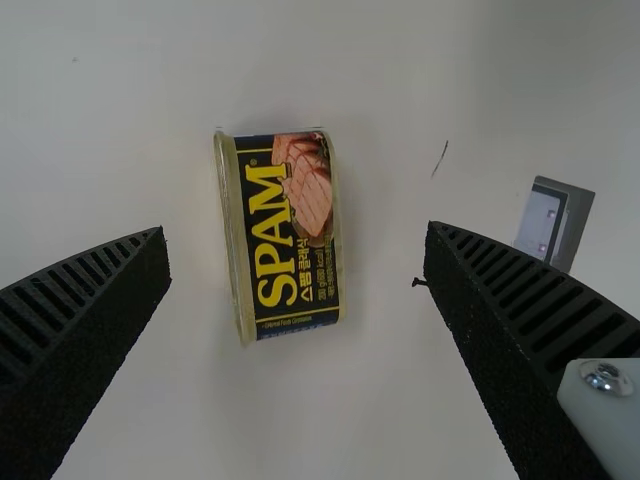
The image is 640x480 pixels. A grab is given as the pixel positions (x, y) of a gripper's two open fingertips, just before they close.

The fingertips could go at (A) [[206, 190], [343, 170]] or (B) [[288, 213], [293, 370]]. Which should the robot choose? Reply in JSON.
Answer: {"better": "A", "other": "finger_hits_object"}

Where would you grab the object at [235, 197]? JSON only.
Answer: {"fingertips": [[208, 235], [350, 217]]}

